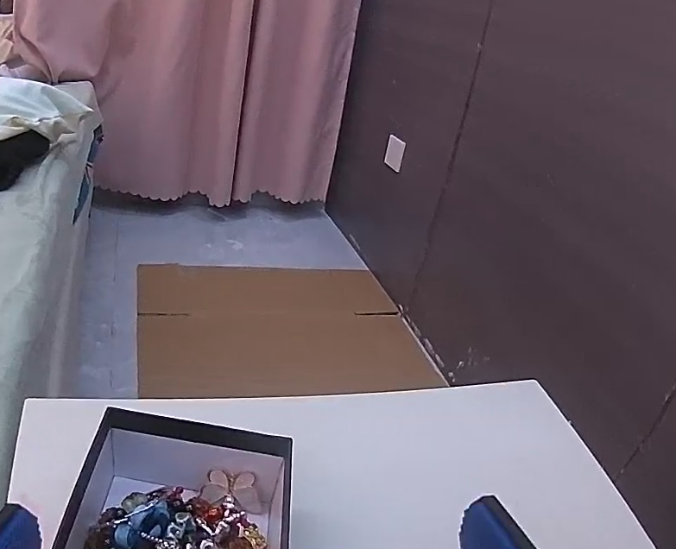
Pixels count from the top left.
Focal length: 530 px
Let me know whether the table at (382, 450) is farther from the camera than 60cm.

No

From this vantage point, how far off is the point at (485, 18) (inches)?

42.5in

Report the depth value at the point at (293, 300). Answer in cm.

138.3cm

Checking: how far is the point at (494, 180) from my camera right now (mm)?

1089mm

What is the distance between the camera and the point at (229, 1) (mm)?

1407mm

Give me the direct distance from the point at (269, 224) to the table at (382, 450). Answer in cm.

146.2cm

